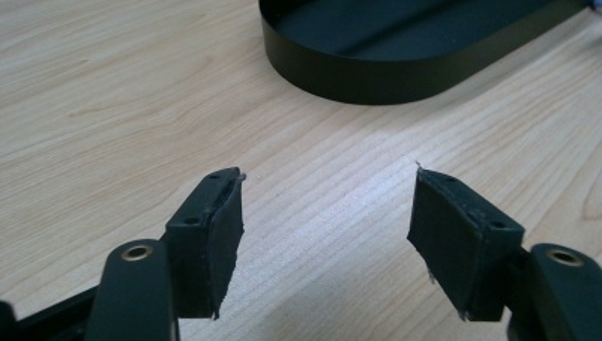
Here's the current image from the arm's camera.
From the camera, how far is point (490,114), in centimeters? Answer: Roughly 18.6 cm.
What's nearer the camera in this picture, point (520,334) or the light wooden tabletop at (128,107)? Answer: Point (520,334).
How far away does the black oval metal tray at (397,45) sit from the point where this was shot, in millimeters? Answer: Roughly 227 mm.
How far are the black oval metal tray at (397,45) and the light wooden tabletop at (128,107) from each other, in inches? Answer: Roughly 7.2 in.
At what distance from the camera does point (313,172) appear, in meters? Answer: Roughly 0.167 m.
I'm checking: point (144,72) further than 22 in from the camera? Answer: Nope.
